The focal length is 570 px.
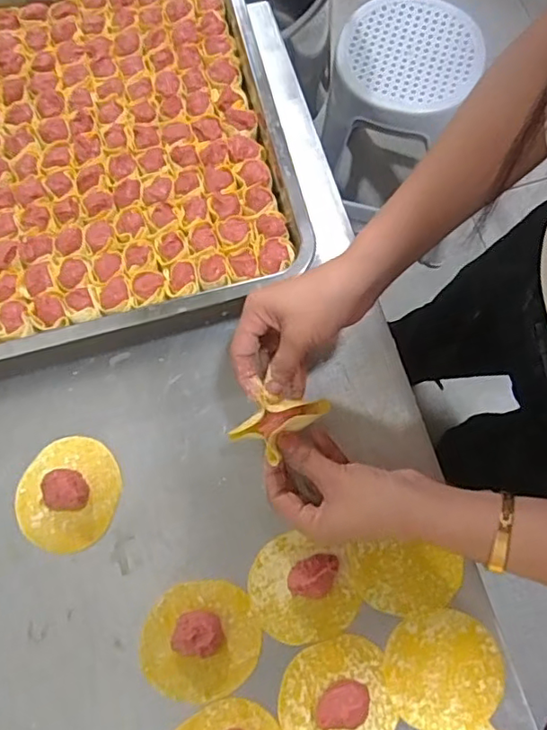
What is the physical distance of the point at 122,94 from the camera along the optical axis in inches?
21.92

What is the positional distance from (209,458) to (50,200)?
0.894ft

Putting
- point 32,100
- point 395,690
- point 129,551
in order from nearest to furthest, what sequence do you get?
point 395,690 → point 129,551 → point 32,100

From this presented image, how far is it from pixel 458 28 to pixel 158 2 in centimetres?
63.9

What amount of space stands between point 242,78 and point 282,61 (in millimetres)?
60

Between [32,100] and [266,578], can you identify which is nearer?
[266,578]

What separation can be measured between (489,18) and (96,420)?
1.762m

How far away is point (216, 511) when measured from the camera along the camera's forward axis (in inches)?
18.66

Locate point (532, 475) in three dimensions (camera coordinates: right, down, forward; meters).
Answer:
(0.374, 0.158, 0.797)

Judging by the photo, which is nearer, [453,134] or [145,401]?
[453,134]

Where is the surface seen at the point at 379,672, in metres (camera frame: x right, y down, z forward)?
(0.080, 0.225, 0.431)

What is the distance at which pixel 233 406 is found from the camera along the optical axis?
0.494 metres

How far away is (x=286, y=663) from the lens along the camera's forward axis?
0.439 metres

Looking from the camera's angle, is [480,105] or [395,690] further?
[395,690]

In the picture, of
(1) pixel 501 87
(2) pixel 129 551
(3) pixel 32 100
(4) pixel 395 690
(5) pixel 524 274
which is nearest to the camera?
(1) pixel 501 87

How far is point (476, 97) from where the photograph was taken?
1.185ft

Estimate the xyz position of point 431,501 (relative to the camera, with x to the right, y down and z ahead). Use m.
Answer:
(0.104, 0.088, 0.370)

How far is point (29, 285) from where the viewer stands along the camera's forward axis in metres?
0.507

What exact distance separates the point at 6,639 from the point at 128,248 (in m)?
0.317

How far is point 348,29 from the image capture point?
1000 mm

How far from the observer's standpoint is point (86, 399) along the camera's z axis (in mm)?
515

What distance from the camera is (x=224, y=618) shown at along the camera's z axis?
45.2 centimetres

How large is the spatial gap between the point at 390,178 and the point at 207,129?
0.999 meters
